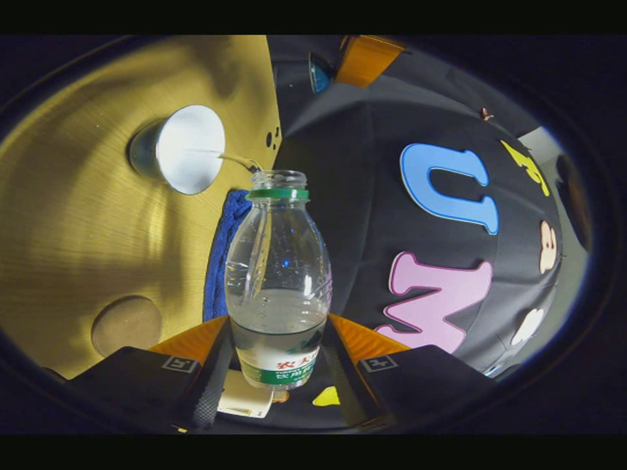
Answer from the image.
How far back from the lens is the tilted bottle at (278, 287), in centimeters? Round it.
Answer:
10
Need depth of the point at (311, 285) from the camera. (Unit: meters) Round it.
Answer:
0.10
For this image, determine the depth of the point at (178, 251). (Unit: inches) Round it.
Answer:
7
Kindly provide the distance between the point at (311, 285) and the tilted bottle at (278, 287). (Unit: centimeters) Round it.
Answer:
2
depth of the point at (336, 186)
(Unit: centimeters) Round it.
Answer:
57
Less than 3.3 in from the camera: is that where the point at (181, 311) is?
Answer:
no
